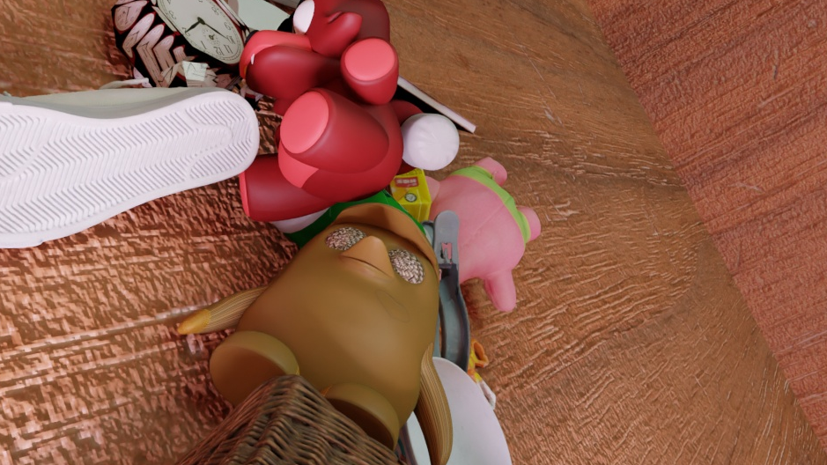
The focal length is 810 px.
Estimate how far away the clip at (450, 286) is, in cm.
73.2
